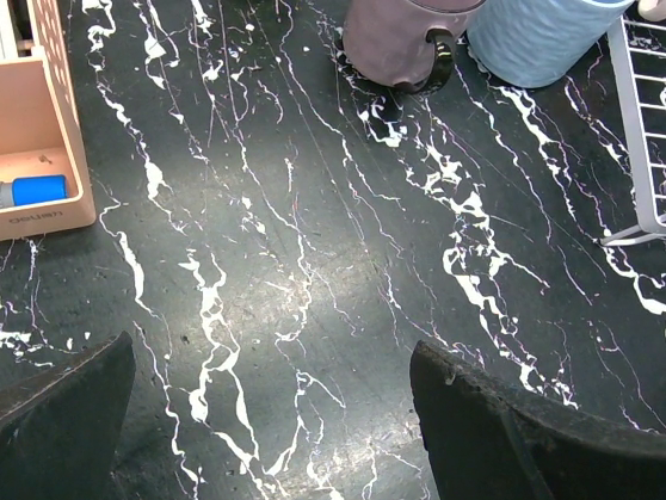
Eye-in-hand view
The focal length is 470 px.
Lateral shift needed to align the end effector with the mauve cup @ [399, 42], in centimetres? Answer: 8.8 to the right
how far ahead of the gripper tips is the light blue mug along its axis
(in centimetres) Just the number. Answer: 30.6
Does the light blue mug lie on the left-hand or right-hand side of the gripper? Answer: right
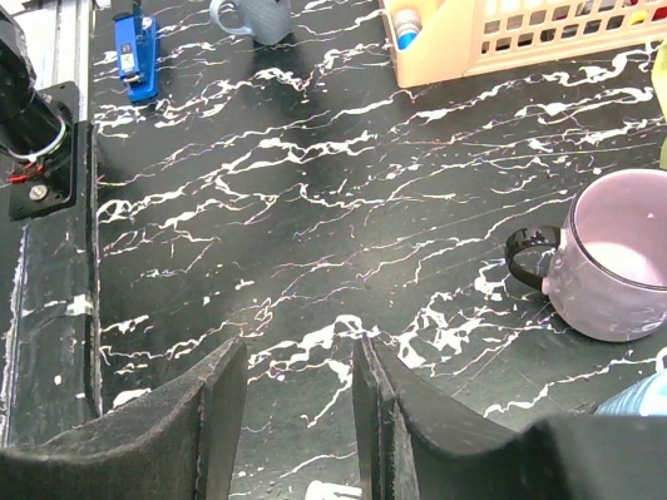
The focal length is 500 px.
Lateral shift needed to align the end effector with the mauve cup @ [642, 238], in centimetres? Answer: 22.8 to the right
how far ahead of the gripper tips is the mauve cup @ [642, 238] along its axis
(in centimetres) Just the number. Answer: 15.5
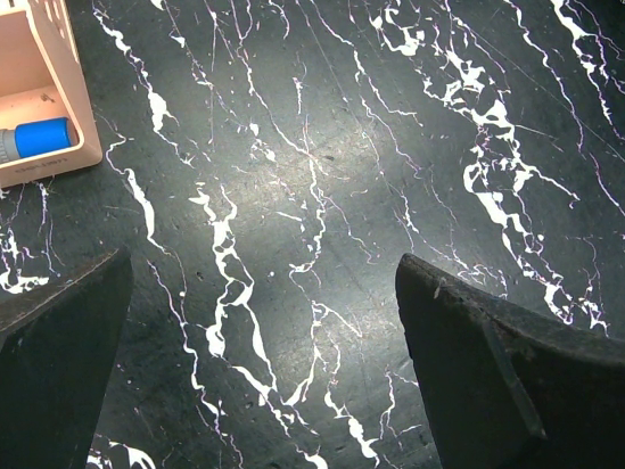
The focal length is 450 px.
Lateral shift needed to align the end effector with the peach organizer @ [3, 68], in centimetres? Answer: 15.9 to the left
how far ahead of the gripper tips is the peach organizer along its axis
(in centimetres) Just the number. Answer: 15.3
